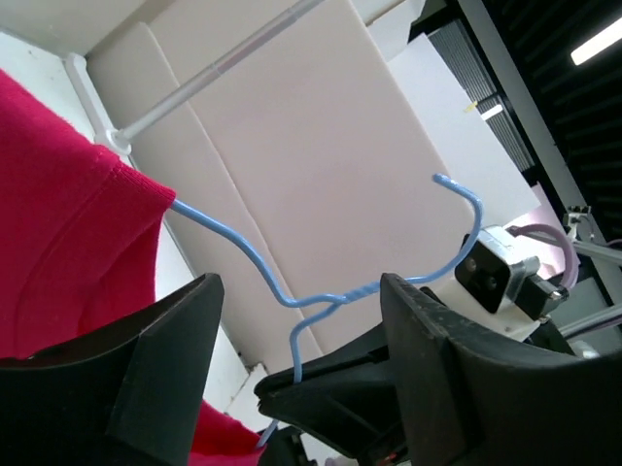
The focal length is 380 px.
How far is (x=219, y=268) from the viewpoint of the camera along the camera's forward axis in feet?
2.63

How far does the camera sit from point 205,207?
2.594ft

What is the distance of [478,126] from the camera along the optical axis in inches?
73.12

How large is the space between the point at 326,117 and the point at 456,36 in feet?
10.75

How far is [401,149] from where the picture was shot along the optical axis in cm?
71.0

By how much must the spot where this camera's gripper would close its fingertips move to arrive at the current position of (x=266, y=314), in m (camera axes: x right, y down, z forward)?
(-0.093, 0.142, 0.649)

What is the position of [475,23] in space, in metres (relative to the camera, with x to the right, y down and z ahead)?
(1.432, -1.900, 3.327)

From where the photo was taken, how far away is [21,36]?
64.6 cm

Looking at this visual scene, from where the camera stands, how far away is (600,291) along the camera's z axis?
149.45 inches

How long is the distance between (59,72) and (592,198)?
13.234 ft

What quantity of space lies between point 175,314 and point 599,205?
4228mm

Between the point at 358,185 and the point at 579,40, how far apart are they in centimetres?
306.9

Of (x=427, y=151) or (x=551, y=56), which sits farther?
(x=551, y=56)

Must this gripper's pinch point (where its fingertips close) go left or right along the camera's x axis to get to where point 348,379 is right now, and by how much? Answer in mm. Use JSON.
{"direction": "right", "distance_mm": 25}

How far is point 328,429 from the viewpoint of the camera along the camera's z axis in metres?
0.22

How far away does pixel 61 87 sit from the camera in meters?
0.65

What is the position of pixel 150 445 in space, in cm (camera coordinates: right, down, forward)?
(-3.6, 4.5, 8.3)

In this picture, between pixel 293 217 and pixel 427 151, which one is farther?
pixel 293 217

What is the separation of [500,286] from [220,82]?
696 mm

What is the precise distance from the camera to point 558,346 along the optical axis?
257 millimetres

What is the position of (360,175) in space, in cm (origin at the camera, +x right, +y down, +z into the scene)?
(8.9, -12.1, 73.1)

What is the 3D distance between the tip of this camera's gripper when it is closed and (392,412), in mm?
124

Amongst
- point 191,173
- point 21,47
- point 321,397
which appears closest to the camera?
point 321,397

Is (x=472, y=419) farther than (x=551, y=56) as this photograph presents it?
No

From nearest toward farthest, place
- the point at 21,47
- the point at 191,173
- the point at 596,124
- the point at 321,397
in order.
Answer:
the point at 321,397, the point at 21,47, the point at 191,173, the point at 596,124

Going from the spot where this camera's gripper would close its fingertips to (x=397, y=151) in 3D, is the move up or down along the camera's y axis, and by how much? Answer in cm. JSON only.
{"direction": "up", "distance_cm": 17.9}

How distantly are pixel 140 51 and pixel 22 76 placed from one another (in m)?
0.25
